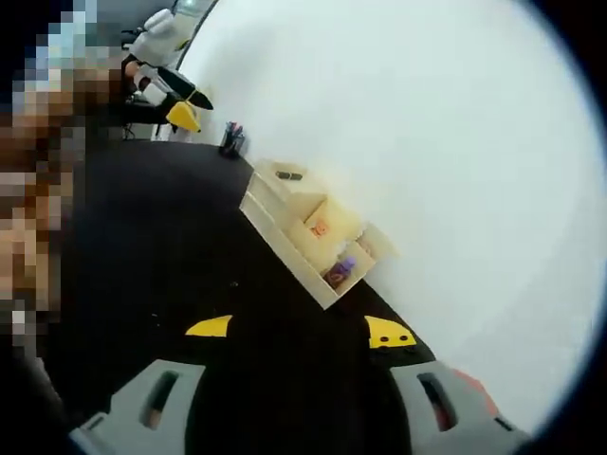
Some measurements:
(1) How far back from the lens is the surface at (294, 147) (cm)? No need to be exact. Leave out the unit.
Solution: 65
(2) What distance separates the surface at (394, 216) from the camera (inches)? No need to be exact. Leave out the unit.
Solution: 19
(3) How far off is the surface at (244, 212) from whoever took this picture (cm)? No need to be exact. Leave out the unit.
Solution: 53
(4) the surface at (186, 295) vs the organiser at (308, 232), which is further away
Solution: organiser at (308, 232)
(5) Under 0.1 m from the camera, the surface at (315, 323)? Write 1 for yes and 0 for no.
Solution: 0
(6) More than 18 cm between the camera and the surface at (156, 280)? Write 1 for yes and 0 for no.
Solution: 1
